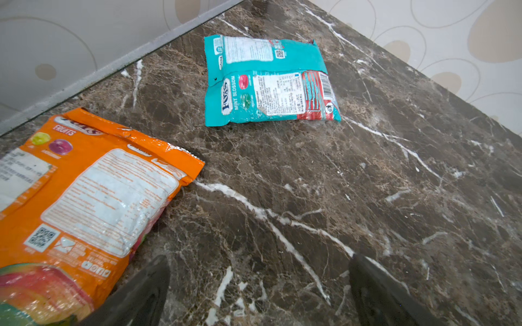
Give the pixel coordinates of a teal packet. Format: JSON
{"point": [268, 85]}
